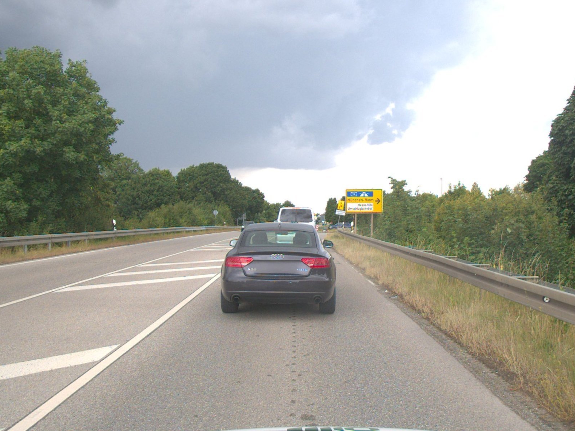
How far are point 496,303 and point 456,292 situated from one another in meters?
1.09

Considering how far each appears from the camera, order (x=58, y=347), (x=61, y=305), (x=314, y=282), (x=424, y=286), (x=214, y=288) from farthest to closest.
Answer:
(x=214, y=288), (x=424, y=286), (x=61, y=305), (x=314, y=282), (x=58, y=347)

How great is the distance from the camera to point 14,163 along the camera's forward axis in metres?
25.5

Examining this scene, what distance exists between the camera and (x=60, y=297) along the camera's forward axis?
11.0m

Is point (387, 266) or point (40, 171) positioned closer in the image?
point (387, 266)

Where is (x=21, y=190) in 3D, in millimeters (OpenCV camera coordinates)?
(-12407, -1134, 27424)

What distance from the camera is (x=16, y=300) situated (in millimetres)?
10482

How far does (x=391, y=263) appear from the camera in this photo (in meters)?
15.9

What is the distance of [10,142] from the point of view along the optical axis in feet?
86.0

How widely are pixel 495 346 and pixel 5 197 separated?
23.9m

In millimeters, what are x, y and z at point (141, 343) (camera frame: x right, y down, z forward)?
(-1746, 1471, 7021)

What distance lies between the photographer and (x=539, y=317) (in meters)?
6.73

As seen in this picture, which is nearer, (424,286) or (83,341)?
(83,341)

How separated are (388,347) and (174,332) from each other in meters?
2.80

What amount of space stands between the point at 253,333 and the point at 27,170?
872 inches

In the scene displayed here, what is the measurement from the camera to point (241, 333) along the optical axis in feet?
25.2

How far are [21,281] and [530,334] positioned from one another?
11186 millimetres

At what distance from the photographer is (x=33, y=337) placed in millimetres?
7313

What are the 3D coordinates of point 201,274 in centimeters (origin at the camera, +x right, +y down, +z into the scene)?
(-227, 149, 1536)

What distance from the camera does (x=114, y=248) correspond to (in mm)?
27210

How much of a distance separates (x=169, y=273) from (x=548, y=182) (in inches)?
441

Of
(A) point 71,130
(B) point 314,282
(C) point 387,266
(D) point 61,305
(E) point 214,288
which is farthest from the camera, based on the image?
(A) point 71,130

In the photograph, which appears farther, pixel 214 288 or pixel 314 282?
pixel 214 288
